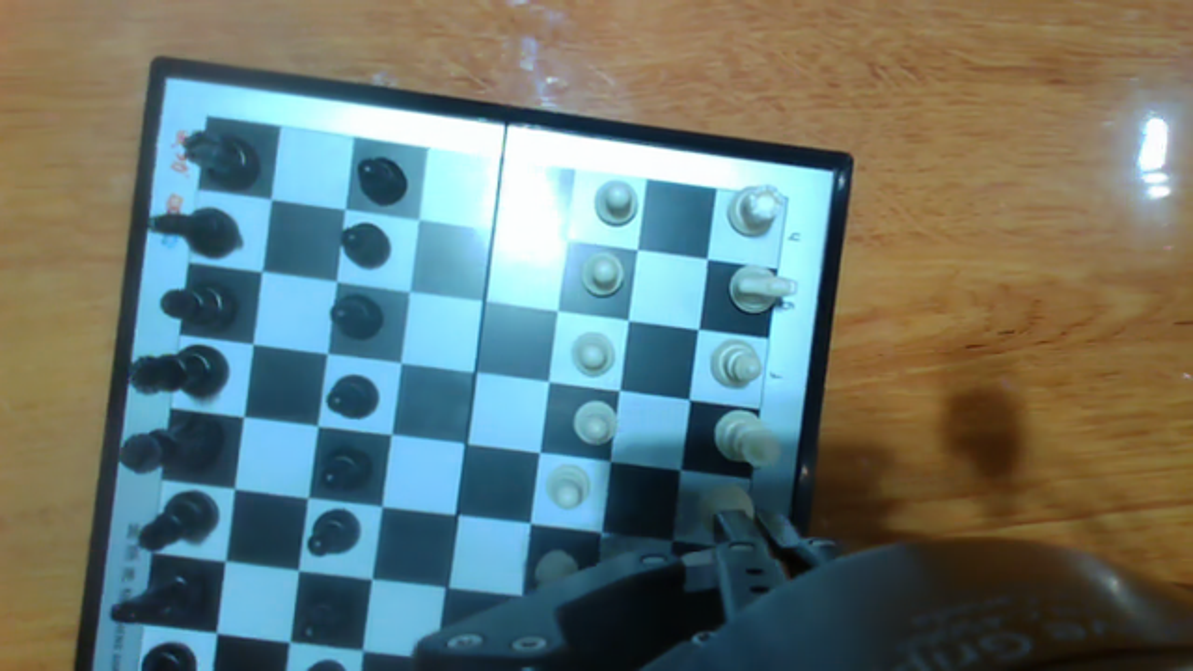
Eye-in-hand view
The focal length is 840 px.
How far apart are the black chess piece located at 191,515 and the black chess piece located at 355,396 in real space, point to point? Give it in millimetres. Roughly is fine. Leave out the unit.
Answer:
61
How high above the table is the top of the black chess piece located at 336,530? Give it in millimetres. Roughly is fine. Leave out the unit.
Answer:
27
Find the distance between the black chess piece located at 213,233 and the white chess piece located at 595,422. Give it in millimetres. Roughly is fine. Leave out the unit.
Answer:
127
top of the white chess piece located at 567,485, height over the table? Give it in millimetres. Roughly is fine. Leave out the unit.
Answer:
28
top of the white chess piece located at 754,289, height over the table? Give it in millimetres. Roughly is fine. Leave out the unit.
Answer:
41
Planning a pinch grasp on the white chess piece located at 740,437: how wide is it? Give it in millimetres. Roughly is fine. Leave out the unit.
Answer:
20
